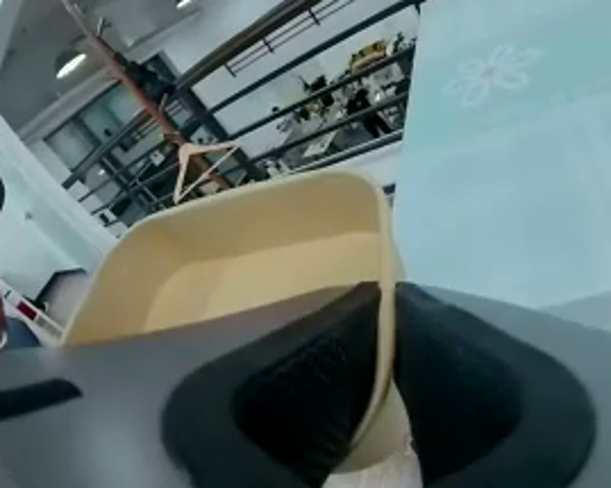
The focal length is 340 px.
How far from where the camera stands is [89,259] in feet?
11.627

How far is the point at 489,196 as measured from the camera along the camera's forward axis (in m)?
0.297

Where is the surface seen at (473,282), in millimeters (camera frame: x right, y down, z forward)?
(131, 37, 264)

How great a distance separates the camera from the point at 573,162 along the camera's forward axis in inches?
9.69

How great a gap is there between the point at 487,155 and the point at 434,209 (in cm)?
8.5

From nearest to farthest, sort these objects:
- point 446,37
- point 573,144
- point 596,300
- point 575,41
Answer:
point 596,300 < point 573,144 < point 575,41 < point 446,37

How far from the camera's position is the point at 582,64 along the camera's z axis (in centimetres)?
28.7

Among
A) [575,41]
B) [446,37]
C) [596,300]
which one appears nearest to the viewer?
[596,300]

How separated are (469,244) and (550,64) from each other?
28.5 centimetres

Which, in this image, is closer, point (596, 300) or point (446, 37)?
point (596, 300)

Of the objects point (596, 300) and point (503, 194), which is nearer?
point (596, 300)

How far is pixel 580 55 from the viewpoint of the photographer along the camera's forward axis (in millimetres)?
296

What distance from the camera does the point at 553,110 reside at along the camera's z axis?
0.291 meters

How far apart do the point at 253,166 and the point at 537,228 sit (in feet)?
6.030

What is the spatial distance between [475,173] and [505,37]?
322 mm

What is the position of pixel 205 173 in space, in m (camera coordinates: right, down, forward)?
(-0.437, -0.284, 1.493)

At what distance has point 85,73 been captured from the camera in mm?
5158

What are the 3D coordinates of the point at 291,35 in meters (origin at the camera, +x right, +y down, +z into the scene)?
(-0.481, -4.470, 6.637)

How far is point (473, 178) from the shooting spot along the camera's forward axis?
0.322 metres

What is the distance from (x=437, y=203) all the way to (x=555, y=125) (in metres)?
0.152

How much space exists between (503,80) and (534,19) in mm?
191

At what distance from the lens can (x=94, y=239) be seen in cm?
319.4

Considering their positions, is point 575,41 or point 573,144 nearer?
point 573,144
